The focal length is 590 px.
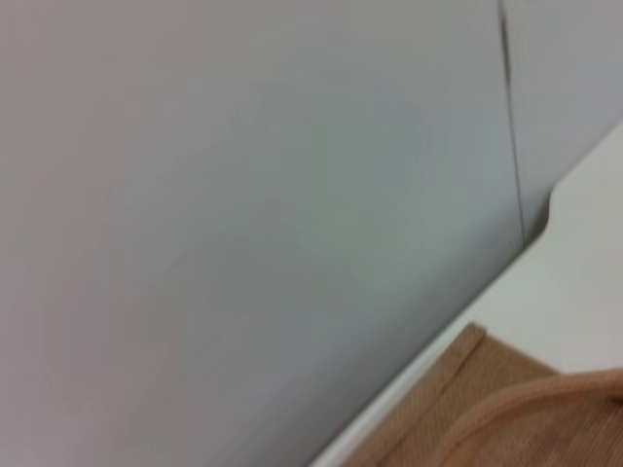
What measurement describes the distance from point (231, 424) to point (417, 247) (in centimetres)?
16.4

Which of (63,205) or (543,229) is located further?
(543,229)

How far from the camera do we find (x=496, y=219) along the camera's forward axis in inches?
17.02

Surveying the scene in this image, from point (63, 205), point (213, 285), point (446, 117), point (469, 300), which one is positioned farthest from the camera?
point (469, 300)

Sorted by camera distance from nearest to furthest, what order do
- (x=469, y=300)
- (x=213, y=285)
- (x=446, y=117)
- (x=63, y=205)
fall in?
(x=63, y=205) → (x=213, y=285) → (x=446, y=117) → (x=469, y=300)

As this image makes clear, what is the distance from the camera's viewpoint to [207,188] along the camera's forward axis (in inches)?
11.21

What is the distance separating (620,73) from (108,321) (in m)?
0.382

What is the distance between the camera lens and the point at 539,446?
30.7 cm

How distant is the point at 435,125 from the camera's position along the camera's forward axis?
0.367 m

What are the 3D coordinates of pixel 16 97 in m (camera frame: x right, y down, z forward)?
(-0.107, -0.051, 0.222)

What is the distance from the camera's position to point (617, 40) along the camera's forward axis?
409mm

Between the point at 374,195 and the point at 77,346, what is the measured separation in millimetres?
186

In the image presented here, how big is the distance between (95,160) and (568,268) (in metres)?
0.306

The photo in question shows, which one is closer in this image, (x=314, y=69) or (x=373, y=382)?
(x=314, y=69)

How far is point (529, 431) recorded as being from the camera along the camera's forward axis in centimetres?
31.5

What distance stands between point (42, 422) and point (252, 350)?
0.111 m

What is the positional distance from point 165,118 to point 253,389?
169mm

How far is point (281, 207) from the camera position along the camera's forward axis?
1.039 feet

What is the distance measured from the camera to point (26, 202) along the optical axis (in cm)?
24.1

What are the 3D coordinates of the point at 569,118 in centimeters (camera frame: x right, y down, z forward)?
(18.6, -8.3, 42.2)

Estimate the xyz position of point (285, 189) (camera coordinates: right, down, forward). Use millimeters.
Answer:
(-10, -25, 313)

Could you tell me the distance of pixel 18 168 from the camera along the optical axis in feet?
0.769

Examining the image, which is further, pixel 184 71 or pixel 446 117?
pixel 446 117
